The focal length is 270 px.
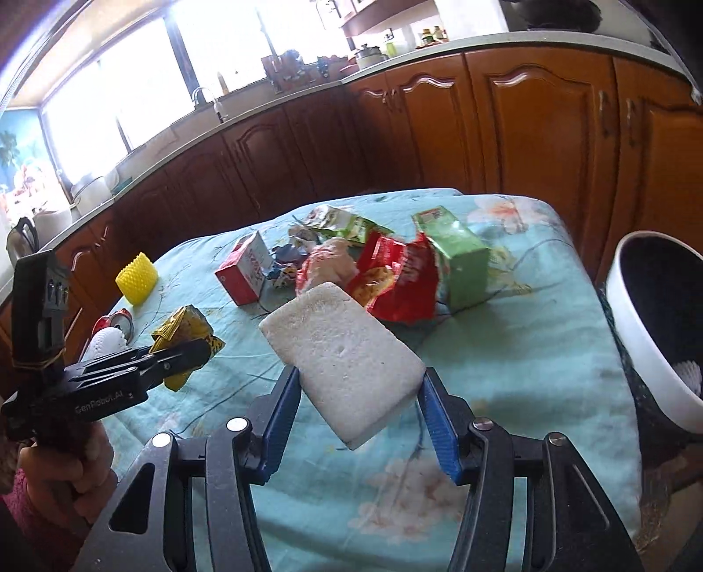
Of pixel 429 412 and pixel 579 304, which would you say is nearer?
pixel 429 412

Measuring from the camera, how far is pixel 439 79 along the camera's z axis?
64.9 cm

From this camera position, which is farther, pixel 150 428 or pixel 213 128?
pixel 213 128

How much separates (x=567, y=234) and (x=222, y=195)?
4.873 feet

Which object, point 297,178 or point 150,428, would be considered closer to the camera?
point 150,428

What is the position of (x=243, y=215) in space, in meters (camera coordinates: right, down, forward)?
(-0.632, -0.480, 1.361)

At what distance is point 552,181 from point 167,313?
912 mm

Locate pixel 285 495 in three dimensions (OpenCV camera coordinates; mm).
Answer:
(-43, 115, 127)

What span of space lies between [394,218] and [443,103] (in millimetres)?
741

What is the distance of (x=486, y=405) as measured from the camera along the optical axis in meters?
0.134

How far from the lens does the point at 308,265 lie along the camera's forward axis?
0.215m

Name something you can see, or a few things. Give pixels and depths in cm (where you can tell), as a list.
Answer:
- yellow foam net (137,278)
- bin (650,343)
- green carton (457,260): 16.9 cm
- white foam block (343,352): 12.0 cm
- red snack bag (396,282): 17.6 cm
- red can (112,324)

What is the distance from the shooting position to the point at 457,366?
0.529 ft

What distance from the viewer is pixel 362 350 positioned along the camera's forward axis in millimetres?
120

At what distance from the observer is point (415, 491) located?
114mm

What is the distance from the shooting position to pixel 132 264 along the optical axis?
0.390 m

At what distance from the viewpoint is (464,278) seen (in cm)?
17.8

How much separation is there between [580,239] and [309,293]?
0.777m
